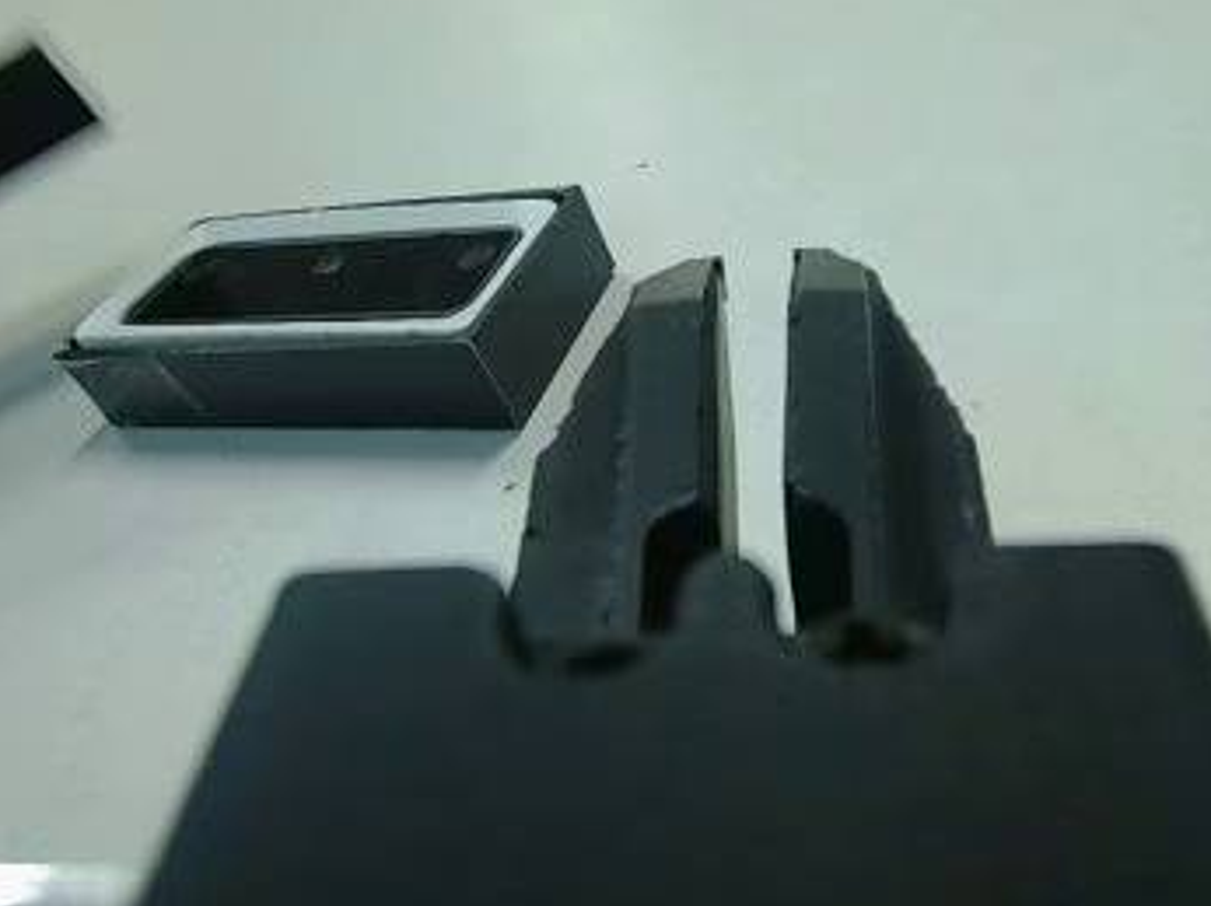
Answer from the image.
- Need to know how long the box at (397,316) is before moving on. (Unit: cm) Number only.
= 10.8
